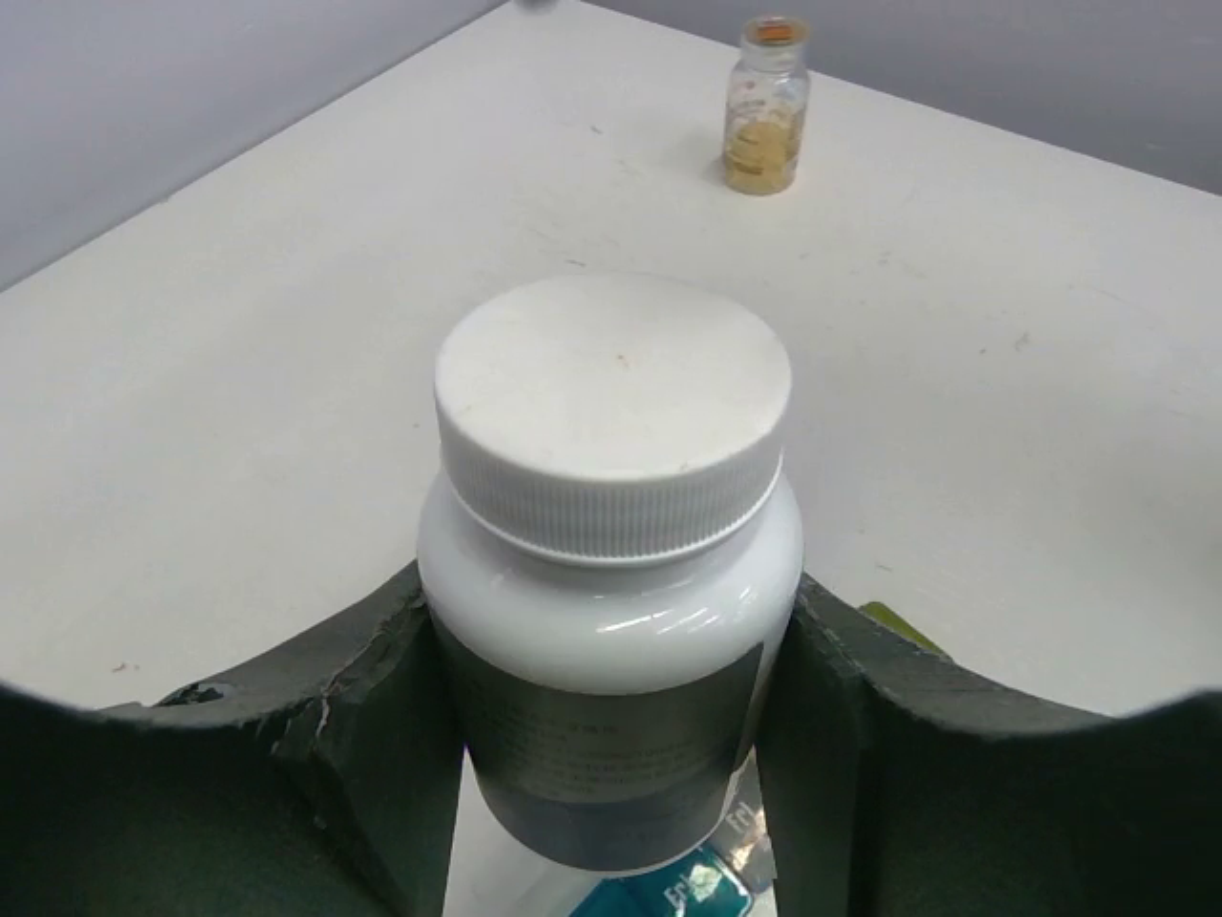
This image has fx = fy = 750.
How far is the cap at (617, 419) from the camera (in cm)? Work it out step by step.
Real span: about 3.4 cm
Edges: (440, 419), (781, 419)
Span in the image = 781 - 440 = 341 px
Distance = focal length * real span / span in the image = 750 * 3.4 / 341 = 7.5 cm
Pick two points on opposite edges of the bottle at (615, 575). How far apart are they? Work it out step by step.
Real span: about 4.6 cm
Edges: (421, 575), (799, 575)
Span in the image = 799 - 421 = 378 px
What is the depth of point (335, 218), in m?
0.502
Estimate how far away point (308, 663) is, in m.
0.084
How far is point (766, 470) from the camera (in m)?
0.079
